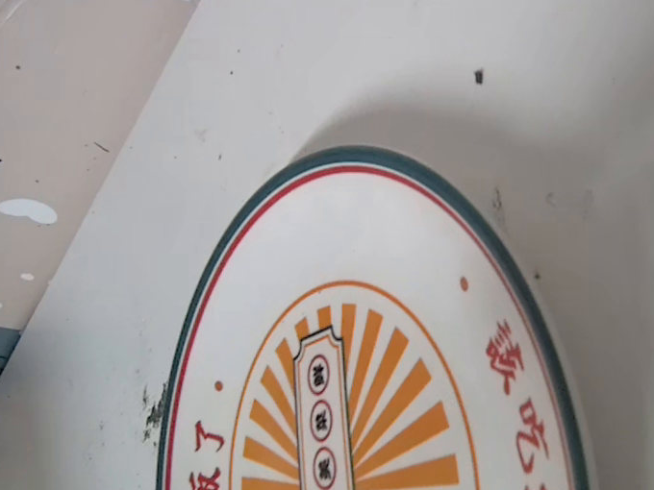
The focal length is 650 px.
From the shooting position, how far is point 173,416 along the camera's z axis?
257 millimetres

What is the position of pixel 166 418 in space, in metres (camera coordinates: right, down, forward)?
(-0.055, 0.061, 0.261)

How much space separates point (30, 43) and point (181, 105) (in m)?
0.075

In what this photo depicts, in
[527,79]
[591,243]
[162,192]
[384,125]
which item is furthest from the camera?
[162,192]

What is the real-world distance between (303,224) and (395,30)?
0.201 feet

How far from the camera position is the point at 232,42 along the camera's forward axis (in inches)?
11.28

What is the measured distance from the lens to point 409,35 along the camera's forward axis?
0.192 meters

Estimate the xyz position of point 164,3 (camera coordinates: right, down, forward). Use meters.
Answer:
(-0.070, -0.105, 0.335)

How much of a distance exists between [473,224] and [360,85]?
0.082 meters

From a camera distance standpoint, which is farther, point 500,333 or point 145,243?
point 145,243

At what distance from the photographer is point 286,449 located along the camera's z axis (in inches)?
8.27

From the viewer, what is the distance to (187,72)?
0.319 metres

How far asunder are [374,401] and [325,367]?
0.080 feet

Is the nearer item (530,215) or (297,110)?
(530,215)

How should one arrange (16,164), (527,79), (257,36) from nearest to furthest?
(527,79), (257,36), (16,164)

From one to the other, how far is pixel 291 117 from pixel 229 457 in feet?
0.367

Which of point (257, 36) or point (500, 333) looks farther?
point (257, 36)

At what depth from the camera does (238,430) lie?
0.761 feet

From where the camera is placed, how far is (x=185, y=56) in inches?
12.76

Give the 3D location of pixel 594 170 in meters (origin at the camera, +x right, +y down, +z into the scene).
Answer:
(0.059, -0.015, 0.133)

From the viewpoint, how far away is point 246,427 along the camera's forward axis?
229 millimetres

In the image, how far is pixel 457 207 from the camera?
5.76 inches
